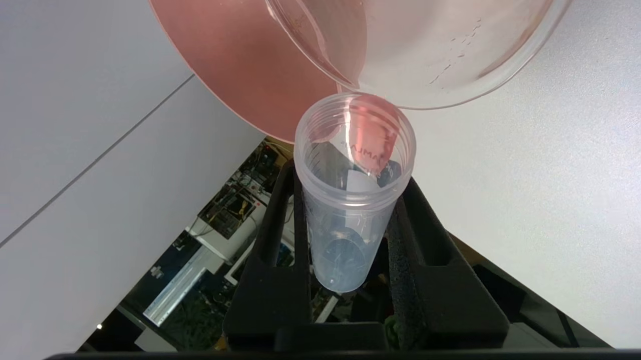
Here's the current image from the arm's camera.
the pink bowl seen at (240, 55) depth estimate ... 25.8 centimeters.
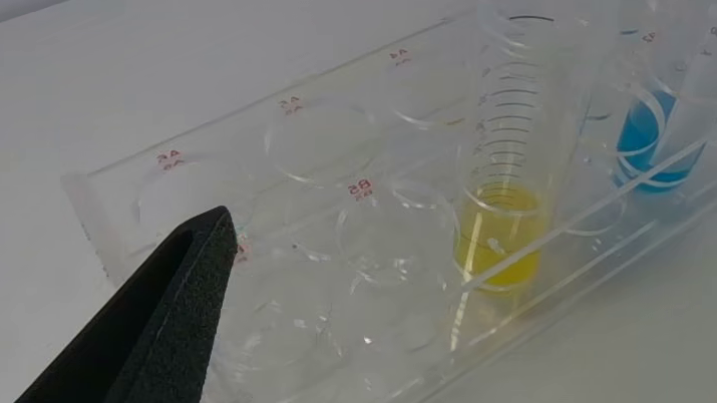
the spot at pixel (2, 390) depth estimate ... 22.1 centimeters.
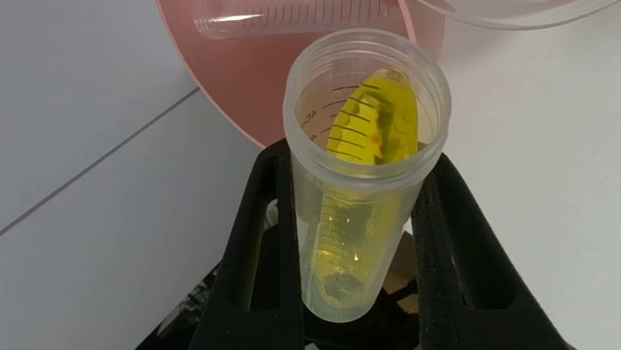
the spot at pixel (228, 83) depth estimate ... 28.5 centimeters.
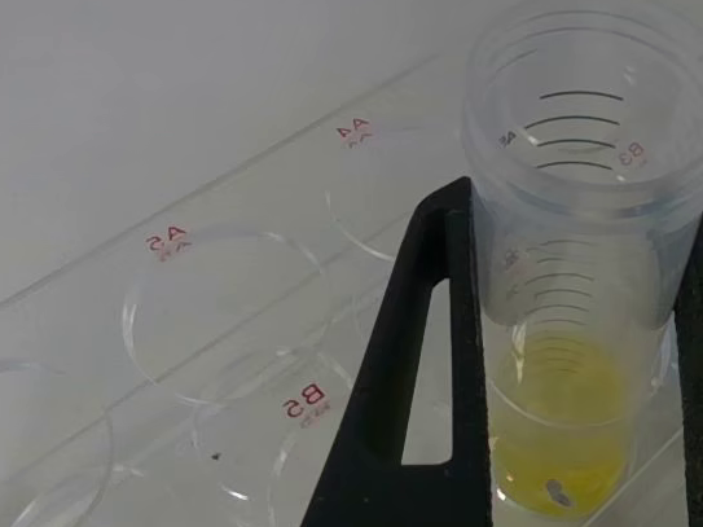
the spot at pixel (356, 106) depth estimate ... 24.5 centimeters.
